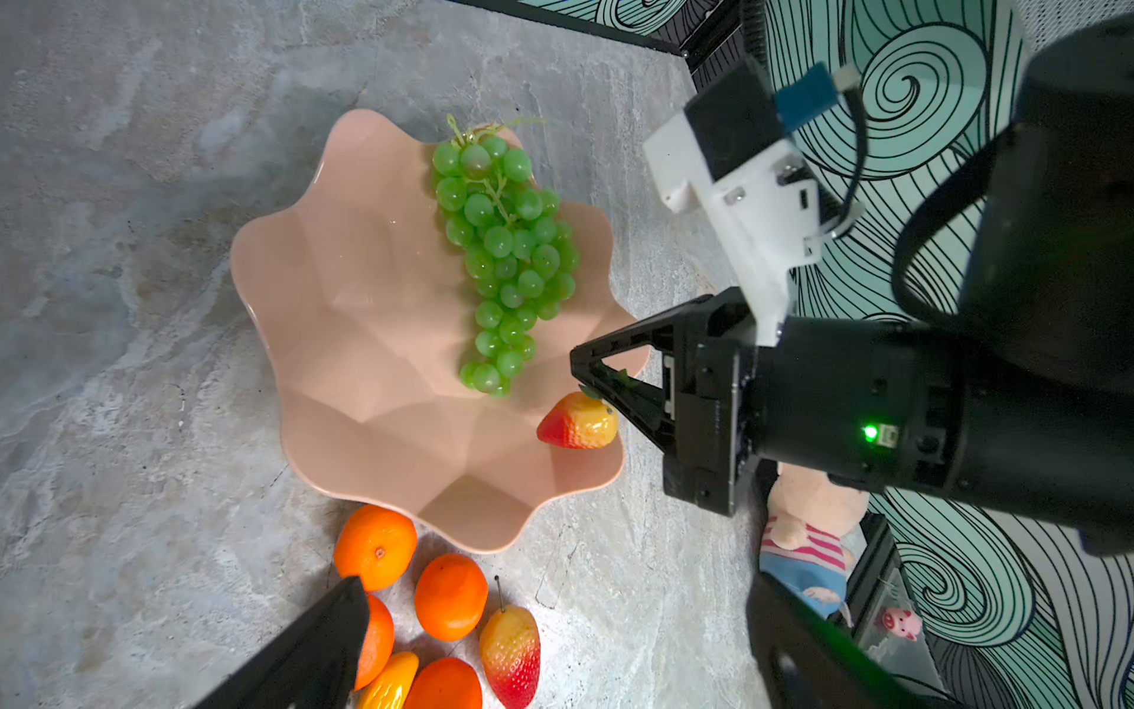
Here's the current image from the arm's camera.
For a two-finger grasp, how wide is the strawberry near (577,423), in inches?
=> 1.5 inches.
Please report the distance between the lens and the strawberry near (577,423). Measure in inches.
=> 8.7 inches.
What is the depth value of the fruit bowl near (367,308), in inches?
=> 10.0 inches.
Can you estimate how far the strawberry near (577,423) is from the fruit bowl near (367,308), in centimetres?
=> 15.0 centimetres.
